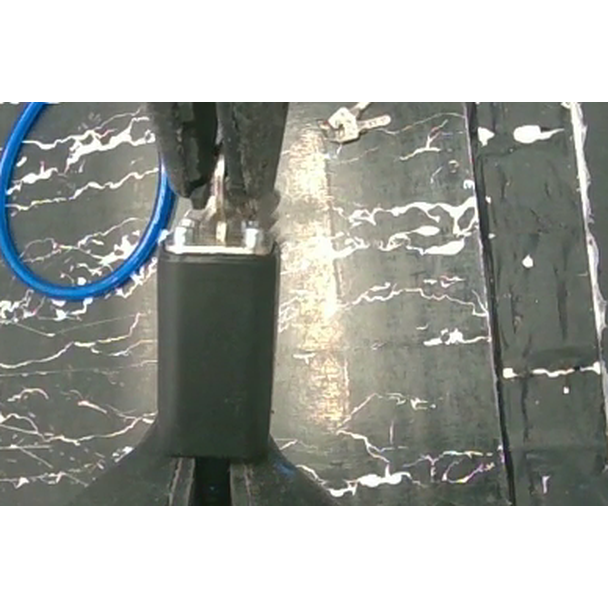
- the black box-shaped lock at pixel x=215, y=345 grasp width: 0.017 m
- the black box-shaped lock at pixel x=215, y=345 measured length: 0.031 m
